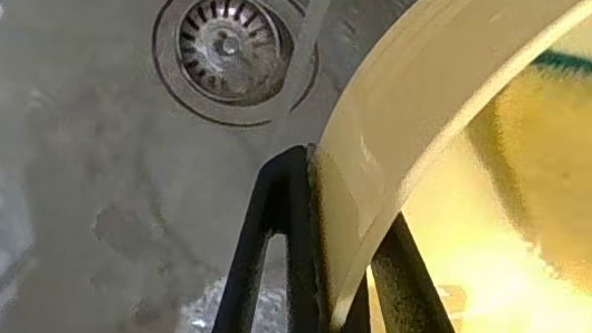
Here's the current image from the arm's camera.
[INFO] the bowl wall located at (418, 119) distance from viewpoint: 9 centimetres
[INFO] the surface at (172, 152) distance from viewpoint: 49 centimetres
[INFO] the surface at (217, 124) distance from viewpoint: 50 centimetres
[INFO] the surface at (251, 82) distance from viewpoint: 52 centimetres
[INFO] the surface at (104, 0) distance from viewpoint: 50 centimetres
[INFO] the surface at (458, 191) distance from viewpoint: 16 centimetres
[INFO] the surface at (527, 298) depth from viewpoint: 16 centimetres
